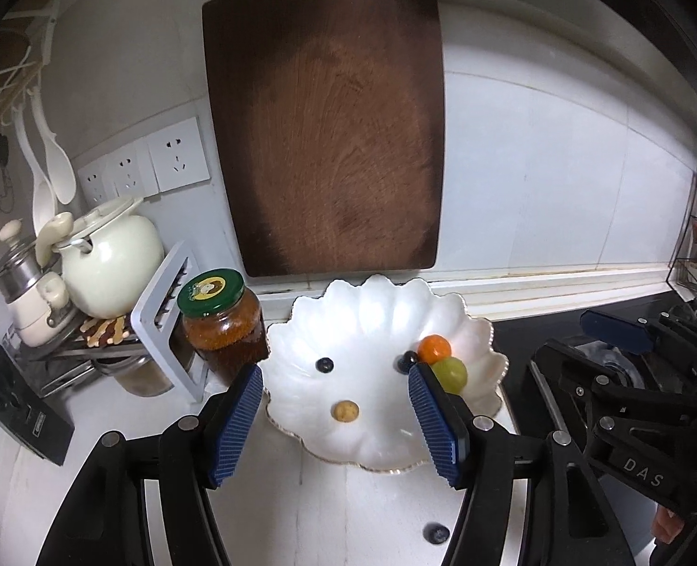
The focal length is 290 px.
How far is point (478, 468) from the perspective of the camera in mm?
57

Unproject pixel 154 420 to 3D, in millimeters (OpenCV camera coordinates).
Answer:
(-269, 191, 300)

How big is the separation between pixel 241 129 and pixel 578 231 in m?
0.556

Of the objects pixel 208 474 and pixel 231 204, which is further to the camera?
pixel 231 204

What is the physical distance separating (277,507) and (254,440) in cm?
9.0

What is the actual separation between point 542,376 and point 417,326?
0.646ft

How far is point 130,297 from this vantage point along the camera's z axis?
0.906 feet

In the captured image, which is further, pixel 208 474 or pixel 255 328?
pixel 255 328

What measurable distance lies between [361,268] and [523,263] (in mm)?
290

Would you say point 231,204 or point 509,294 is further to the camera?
point 509,294

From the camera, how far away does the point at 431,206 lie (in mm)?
337

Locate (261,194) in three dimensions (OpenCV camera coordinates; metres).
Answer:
(-0.104, -0.108, 0.326)

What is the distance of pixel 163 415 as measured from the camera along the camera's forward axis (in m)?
0.310

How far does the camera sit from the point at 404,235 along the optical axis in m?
0.361

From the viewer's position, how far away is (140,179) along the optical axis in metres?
0.312

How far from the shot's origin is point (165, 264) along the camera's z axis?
0.302 metres

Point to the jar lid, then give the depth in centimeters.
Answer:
(211, 292), 29.0 centimeters

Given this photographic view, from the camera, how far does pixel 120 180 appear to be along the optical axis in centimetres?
30.7
